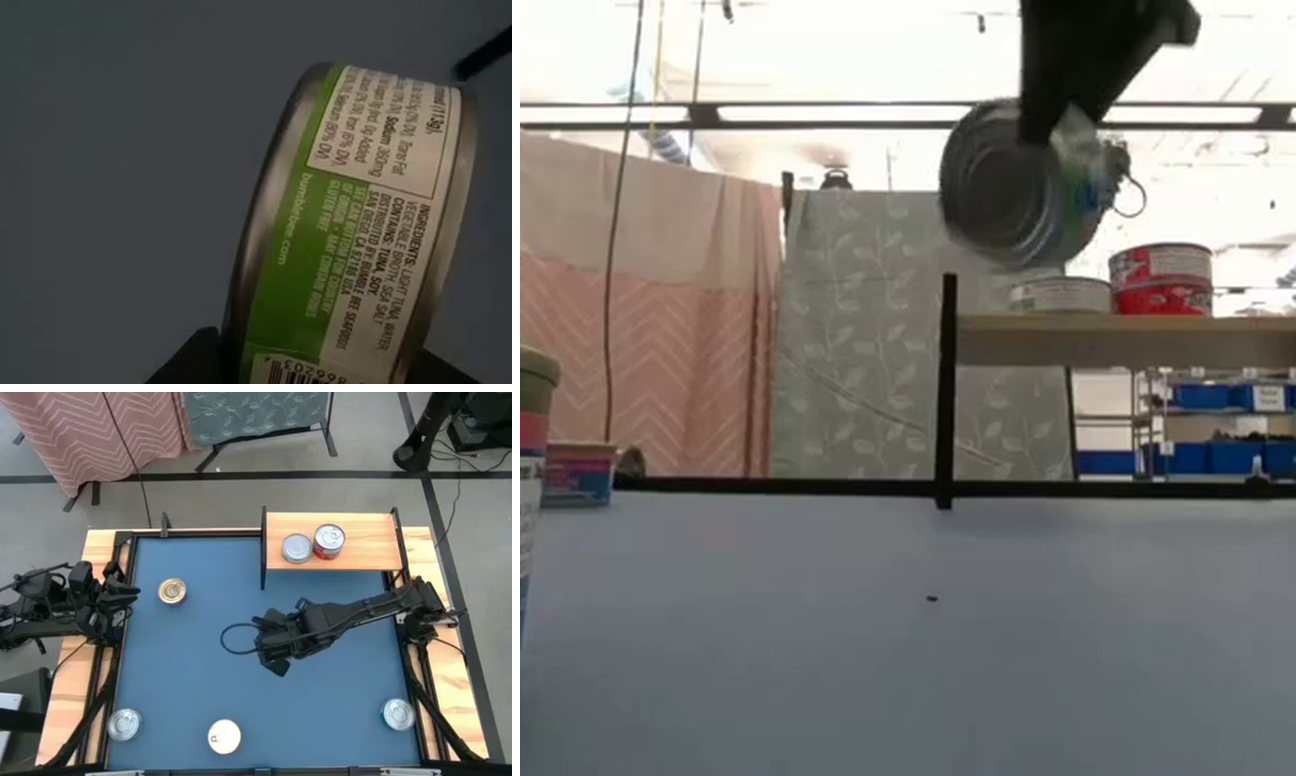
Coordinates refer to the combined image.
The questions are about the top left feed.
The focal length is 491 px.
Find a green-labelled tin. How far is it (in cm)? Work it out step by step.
Location: (347, 250)
Endpoints: (247, 217), (444, 279)
Size in the image = sqrt((444 - 247)**2 + (279 - 217)**2) = 207 px
Real size ~ 3.4 cm
Depth = focal length * real size / size in the image = 491 * 3.4 / 207 = 8.1 cm
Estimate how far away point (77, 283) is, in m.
0.28
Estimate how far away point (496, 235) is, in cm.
31.3
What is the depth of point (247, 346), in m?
0.09
